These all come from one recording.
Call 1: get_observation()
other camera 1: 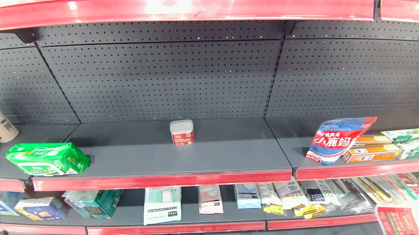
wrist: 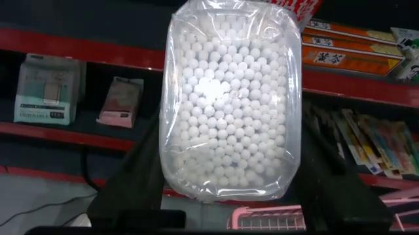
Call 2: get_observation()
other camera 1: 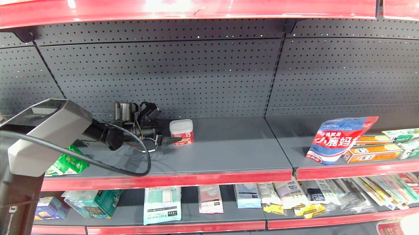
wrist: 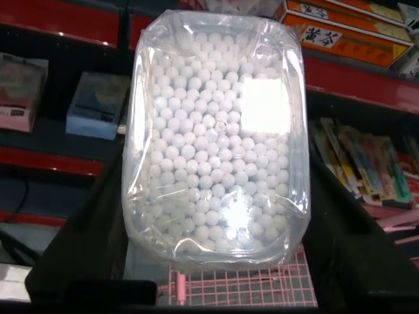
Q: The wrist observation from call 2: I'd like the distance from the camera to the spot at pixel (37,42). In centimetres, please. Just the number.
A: 72.4
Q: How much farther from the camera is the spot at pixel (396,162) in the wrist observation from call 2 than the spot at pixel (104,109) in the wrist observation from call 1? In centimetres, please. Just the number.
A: 16.5
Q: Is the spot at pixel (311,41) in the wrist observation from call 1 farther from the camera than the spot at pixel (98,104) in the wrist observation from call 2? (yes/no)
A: No
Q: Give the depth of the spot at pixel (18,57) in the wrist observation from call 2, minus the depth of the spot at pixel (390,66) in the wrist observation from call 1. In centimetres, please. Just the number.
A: 31.9
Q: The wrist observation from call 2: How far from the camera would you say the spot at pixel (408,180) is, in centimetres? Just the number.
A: 91.5
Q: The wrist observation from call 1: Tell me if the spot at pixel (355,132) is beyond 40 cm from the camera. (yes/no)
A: Yes
